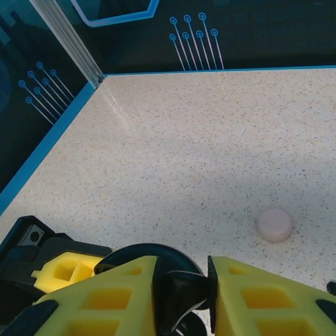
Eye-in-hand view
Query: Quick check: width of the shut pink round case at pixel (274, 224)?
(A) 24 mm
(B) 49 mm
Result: B
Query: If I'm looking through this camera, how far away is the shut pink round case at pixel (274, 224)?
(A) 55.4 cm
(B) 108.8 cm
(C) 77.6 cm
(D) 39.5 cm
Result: D
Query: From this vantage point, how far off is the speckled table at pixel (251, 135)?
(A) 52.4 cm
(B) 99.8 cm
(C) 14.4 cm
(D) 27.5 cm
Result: A
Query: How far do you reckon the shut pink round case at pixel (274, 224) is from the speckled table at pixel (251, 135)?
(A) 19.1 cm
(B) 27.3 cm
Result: A
